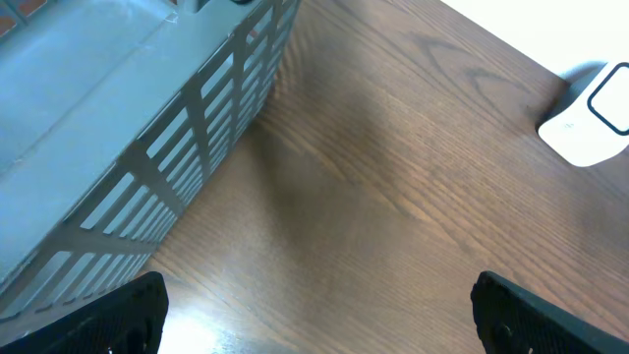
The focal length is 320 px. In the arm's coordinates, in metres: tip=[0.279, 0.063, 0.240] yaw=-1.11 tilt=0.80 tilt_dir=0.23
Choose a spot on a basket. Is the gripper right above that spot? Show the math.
Basket: at (103, 178)
Where the gripper would land: (257, 284)
Error right in the picture ≈ -0.072 m
Error up in the picture ≈ 0.037 m
Picture right, in the arm's axes = (cos(yaw), sin(yaw)) = (cos(-1.11), sin(-1.11)) = (0.445, -0.896)
Picture up, in the arm's axes = (-sin(yaw), cos(yaw)) = (0.896, 0.445)
Move = error right × picture right + error up × picture up = -0.072 × (0.445, -0.896) + 0.037 × (0.896, 0.445) = (0.001, 0.081) m
Target = tip + move = (0.279, 0.063) + (0.001, 0.081) = (0.280, 0.144) m
Distance to move = √(0.001² + 0.081²) = 0.081 m
Lined up (within 0.02 m)? 0.081 ≥ 0.02, so no
